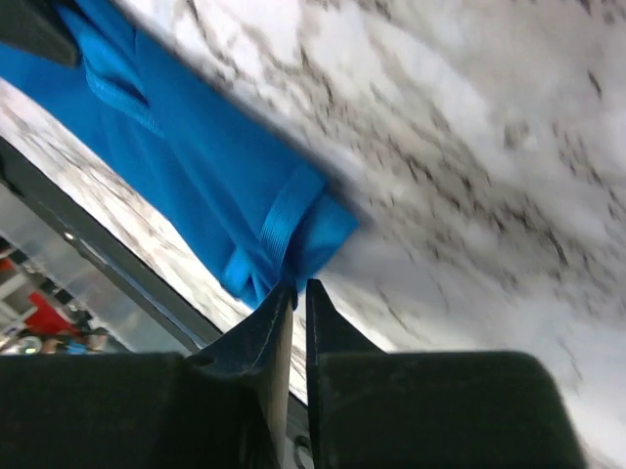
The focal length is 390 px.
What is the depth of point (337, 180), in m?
0.119
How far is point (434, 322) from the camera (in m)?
0.139
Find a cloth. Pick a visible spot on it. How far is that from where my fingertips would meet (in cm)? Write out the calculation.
Where the fingertips would meet: pixel (299, 287), depth: about 14.9 cm
Cloth: pixel (250, 207), depth: about 12.3 cm
Ahead = object depth - fingertip depth = 12.3 - 14.9 = -2.6 cm
Right of the fingertips: about -1.5 cm
Down from the fingertips: about -2.9 cm
Total distance = sqrt(ahead^2 + right^2 + down^2) = sqrt((-2.6)^2 + (-1.5)^2 + (-2.9)^2) = 4.2 cm
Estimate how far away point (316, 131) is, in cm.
11.1
